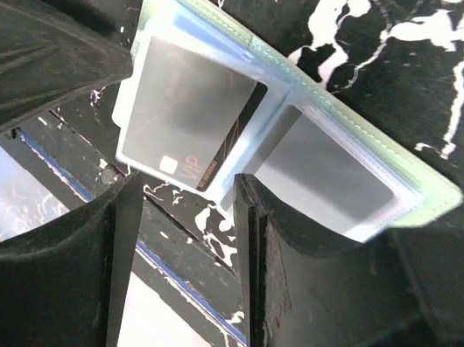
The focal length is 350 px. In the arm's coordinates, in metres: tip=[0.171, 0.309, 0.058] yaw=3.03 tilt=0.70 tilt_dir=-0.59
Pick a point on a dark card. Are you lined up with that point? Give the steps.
Dark card: pixel (184, 115)
Spot straight below the gripper: (227, 146)
Gap right in the image ≈ -0.024 m
Gap up in the image ≈ 0.012 m
Image right, in the arm's axes = (cos(yaw), sin(yaw)) = (cos(3.03), sin(3.03)) = (-0.994, 0.111)
Image up, in the arm's axes = (-sin(yaw), cos(yaw)) = (-0.111, -0.994)
Move = gap right × image right + gap up × image up = -0.024 × (-0.994, 0.111) + 0.012 × (-0.111, -0.994) = (0.023, -0.015) m
New position = tip + move = (0.171, 0.309) + (0.023, -0.015) = (0.194, 0.294) m
Length of the move = √(0.023² + (-0.015)²) = 0.027 m
Lined up (within 0.02 m)? 0.027 ≥ 0.02, so no
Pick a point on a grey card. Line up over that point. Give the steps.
Grey card: pixel (319, 181)
Spot straight below the gripper: (227, 146)
Gap right in the image ≈ 0.047 m
Gap up in the image ≈ 0.002 m
Image right, in the arm's axes = (cos(yaw), sin(yaw)) = (cos(3.03), sin(3.03)) = (-0.994, 0.111)
Image up, in the arm's axes = (-sin(yaw), cos(yaw)) = (-0.111, -0.994)
Move = gap right × image right + gap up × image up = 0.047 × (-0.994, 0.111) + 0.002 × (-0.111, -0.994) = (-0.047, 0.003) m
New position = tip + move = (0.171, 0.309) + (-0.047, 0.003) = (0.124, 0.312) m
Length of the move = √((-0.047)² + 0.003²) = 0.047 m
Already lined up (within 0.02 m)? 0.047 ≥ 0.02, so no
